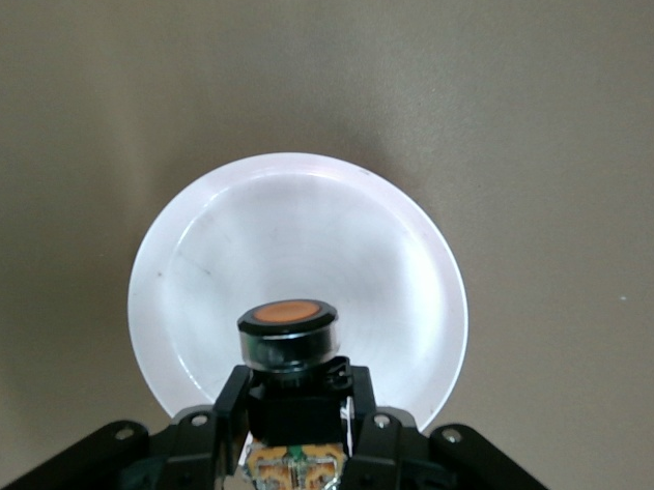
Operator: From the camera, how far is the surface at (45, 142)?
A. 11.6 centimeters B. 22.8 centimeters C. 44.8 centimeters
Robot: B
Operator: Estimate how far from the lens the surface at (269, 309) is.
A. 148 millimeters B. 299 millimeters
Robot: A
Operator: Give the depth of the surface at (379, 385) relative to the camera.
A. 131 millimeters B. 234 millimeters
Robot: B
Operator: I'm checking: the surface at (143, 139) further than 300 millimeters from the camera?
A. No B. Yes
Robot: A
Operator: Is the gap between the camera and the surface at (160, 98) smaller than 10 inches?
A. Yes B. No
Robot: A
